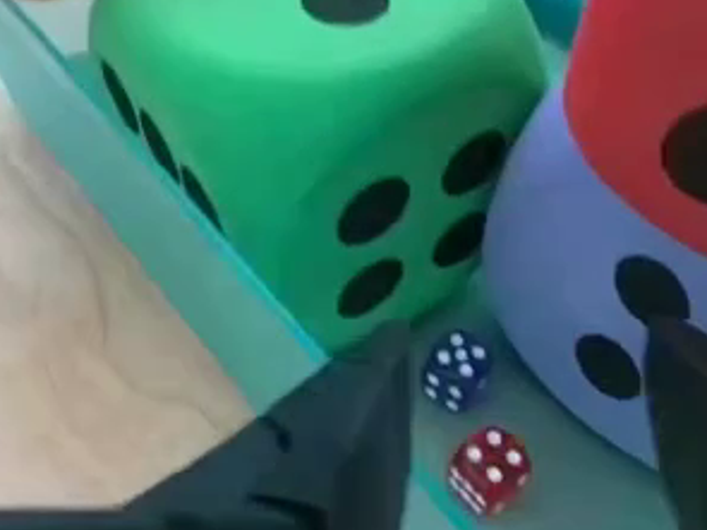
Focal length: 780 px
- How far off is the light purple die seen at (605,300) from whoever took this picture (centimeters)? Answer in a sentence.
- The camera is separated from the light purple die seen at (605,300) by 15 centimetres.
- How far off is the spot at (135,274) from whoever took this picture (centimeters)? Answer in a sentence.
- The camera is separated from the spot at (135,274) by 21 centimetres.
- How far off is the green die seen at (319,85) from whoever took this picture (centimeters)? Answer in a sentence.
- The camera is separated from the green die seen at (319,85) by 14 centimetres.
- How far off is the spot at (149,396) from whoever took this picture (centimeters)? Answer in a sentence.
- The camera is separated from the spot at (149,396) by 19 centimetres.
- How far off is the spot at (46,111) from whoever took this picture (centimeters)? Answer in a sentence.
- The camera is separated from the spot at (46,111) by 21 centimetres.
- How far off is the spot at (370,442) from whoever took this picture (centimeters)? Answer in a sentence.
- The camera is separated from the spot at (370,442) by 8 centimetres.
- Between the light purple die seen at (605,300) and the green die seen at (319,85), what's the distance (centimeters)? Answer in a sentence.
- The real-world distance between the light purple die seen at (605,300) and the green die seen at (319,85) is approximately 7 centimetres.
